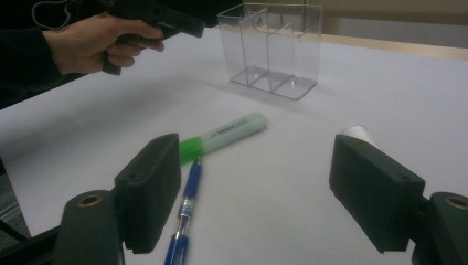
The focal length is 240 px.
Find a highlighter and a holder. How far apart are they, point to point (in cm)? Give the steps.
Highlighter: pixel (199, 146), depth ≈ 25.9 cm
Holder: pixel (270, 32), depth ≈ 28.3 cm
Gap across the image ≈ 15.6 cm
Depth gap = 28.3 - 25.9 = 2.4 cm
Distance = √(gap across the image² + depth gap²) = √(15.6² + 2.4²) = 15.8 cm
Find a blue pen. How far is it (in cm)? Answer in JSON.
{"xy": [179, 240], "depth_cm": 18.5}
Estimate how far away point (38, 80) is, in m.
0.294
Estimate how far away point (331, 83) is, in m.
0.340
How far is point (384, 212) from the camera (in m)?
0.070
